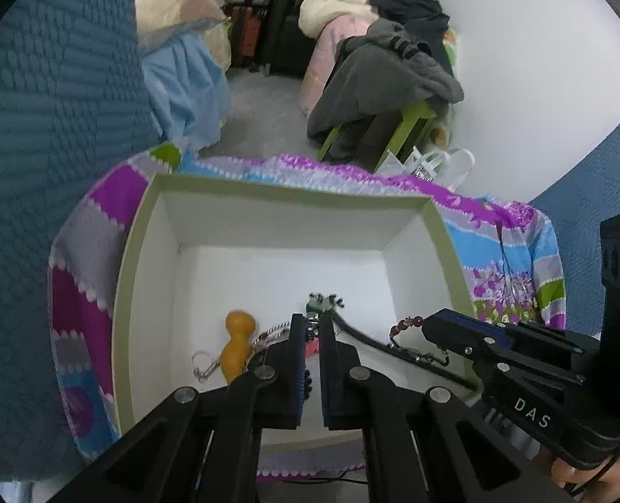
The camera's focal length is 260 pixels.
Next: the spot at pixel (x=399, y=319) or the spot at pixel (x=120, y=330), which is closer to the camera?
Answer:
The spot at pixel (x=120, y=330).
Which is farther away in this picture, the spot at pixel (x=312, y=49) or the small orange gourd-shaped charm @ (x=238, y=342)?
Answer:
The spot at pixel (x=312, y=49).
Tell me the distance between the small orange gourd-shaped charm @ (x=238, y=342) and the spot at pixel (x=481, y=286).
Answer:
Roughly 14.2 inches.
What's the 3D distance the spot at pixel (x=123, y=166) to the spot at pixel (x=139, y=89)?
Answer:
Roughly 3.5 inches.
Tell me the distance from the viewpoint to the spot at pixel (x=481, y=286).
Answer:
Roughly 13.6 inches.
